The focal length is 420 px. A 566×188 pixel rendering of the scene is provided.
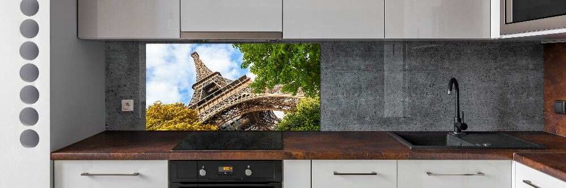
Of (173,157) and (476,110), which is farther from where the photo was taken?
(476,110)

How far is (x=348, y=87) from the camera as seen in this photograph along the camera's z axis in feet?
8.45

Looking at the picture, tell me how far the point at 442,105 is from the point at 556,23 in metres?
0.84

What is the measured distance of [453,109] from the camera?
8.41 feet

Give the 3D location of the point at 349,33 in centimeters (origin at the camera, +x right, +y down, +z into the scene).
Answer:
(35, -31, 218)

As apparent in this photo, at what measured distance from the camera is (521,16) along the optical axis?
203 centimetres

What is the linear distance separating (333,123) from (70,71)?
1.49m

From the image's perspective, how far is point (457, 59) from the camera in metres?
2.55

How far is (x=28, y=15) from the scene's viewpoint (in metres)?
1.95

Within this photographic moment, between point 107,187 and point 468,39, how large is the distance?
6.37 ft

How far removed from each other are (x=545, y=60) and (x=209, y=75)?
2.04 meters

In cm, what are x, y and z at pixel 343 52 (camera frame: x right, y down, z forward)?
(37, -25, 256)

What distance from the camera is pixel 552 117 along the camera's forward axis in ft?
8.09

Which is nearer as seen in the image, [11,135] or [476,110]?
[11,135]

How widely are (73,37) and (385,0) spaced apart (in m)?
1.61

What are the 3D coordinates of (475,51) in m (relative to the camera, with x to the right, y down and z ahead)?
(1.17, -0.26, 2.55)

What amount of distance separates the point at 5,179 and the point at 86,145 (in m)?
0.36

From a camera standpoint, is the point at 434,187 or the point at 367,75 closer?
the point at 434,187

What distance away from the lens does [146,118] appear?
2.61 meters

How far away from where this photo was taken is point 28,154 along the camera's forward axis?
6.25ft

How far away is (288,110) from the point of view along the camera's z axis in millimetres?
2605
